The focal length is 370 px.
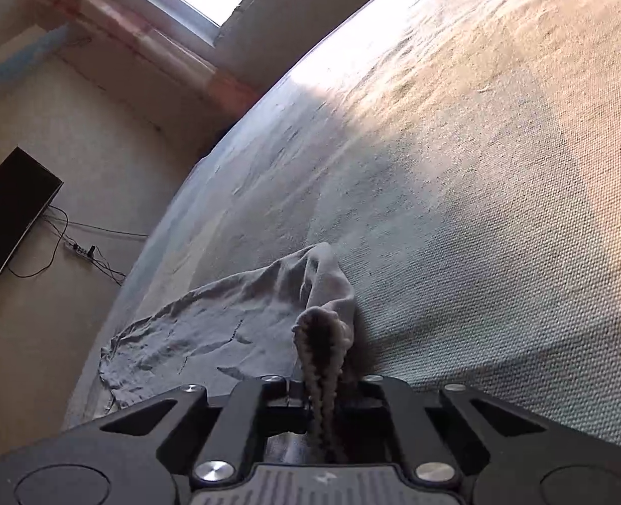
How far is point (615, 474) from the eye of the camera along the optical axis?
4.1cm

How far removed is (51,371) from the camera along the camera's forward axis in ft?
5.205

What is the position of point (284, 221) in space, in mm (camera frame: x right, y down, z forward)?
(-20, -24, 290)

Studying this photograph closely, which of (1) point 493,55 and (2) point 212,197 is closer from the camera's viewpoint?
(1) point 493,55

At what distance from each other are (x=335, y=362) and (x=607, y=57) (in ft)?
0.584

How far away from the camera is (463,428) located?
68 millimetres

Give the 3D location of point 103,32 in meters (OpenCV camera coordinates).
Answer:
(-1.572, -1.680, 2.145)

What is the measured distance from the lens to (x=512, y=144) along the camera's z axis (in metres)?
0.140

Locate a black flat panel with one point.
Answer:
(2, 217)

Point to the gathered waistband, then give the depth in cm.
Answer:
[321,333], 11.4 cm

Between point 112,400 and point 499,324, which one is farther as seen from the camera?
point 112,400

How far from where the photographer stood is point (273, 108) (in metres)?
0.780

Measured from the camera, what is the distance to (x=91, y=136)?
219.1 centimetres

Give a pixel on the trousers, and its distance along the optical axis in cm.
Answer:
(218, 327), 27.3 cm

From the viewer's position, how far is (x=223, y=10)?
7.212ft

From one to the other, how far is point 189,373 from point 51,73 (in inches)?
116.26

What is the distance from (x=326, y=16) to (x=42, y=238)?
2139mm

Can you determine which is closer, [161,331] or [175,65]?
[161,331]

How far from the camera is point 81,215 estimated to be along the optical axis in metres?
2.003

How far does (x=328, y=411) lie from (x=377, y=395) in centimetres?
2.1
